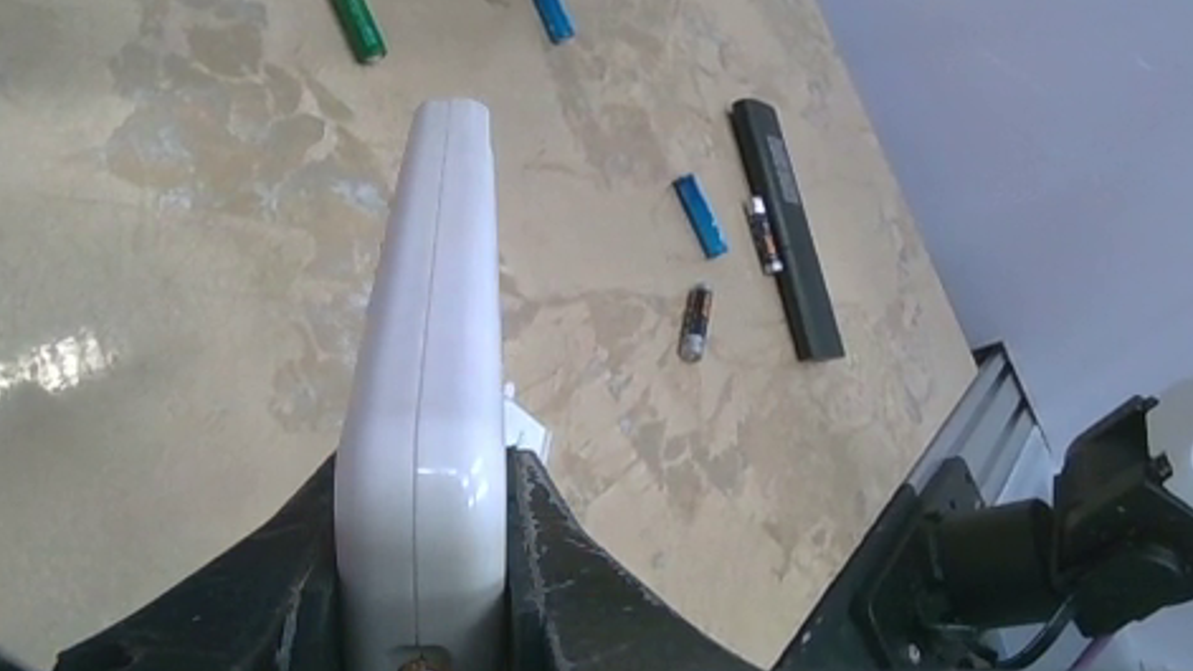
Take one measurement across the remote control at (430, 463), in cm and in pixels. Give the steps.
Actual span ≈ 1.6 cm
Edge pixels: (338, 463), (505, 463)
Span in pixels = 505 - 338 = 167 px
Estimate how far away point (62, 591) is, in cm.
22.4
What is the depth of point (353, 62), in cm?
35.3
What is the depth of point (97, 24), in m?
0.28
